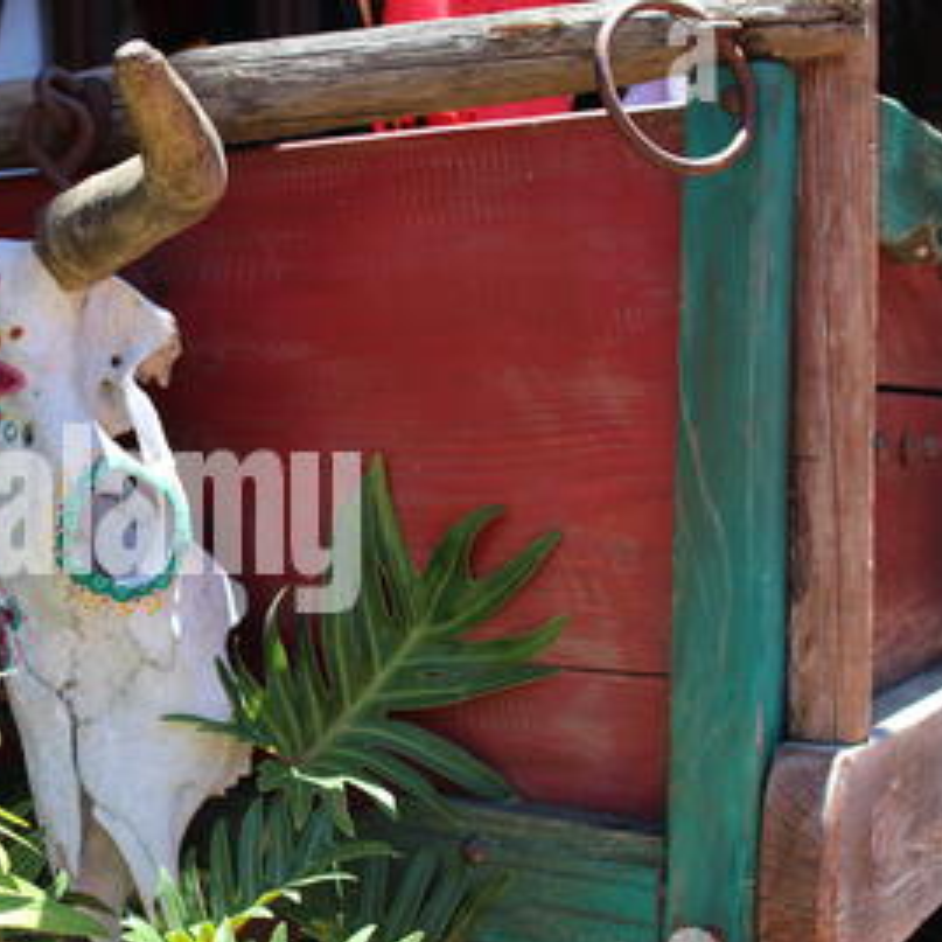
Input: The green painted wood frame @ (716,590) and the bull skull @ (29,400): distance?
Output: Approximately 1.5ft.
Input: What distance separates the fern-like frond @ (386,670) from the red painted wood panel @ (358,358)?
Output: Approximately 0.7ft.
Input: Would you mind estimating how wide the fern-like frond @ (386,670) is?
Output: Approximately 0.6ft.
